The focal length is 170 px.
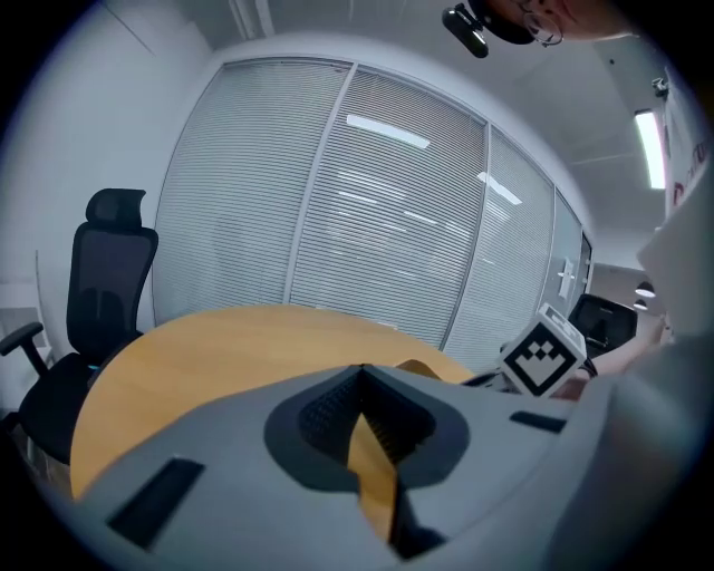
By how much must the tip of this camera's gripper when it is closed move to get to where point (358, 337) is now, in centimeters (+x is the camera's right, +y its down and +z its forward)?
(-0.9, 13.6, 50.0)

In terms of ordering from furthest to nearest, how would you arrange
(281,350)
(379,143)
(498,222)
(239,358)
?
(498,222) > (379,143) > (281,350) > (239,358)

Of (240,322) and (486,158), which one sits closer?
(240,322)

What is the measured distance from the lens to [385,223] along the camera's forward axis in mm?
822

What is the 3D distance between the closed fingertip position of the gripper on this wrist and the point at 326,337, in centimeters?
47.5

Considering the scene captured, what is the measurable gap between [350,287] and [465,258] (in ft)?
2.347

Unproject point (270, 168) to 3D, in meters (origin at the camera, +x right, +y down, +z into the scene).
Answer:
(-0.443, -0.590, 0.685)

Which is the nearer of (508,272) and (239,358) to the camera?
(239,358)

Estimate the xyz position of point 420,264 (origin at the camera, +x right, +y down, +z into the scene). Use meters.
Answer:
(0.335, -0.119, 0.890)

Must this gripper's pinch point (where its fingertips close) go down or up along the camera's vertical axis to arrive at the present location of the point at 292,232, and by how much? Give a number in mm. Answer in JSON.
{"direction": "up", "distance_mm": 318}

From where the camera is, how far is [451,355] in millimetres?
1034

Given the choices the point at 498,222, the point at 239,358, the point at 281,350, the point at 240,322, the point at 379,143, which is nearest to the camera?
the point at 239,358

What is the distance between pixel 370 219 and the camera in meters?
0.808

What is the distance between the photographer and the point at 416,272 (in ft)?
2.939

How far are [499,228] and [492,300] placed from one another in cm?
50.1

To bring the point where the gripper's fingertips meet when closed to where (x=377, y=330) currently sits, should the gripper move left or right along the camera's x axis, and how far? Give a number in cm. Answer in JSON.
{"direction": "right", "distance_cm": 7.3}

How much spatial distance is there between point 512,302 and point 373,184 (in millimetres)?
1321

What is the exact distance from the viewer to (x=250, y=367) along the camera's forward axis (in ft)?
1.021

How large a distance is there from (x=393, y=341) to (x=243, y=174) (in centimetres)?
107.3

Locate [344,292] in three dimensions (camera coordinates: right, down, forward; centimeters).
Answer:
(-7.7, 3.3, 86.6)

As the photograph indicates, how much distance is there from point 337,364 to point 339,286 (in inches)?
19.17

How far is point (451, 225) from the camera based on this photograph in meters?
0.868

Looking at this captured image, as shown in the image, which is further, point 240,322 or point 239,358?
point 240,322

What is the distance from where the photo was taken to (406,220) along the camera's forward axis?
831 mm

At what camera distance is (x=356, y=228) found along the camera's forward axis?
2.653 feet

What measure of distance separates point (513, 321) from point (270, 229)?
1833mm

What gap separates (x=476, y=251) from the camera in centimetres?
90.6
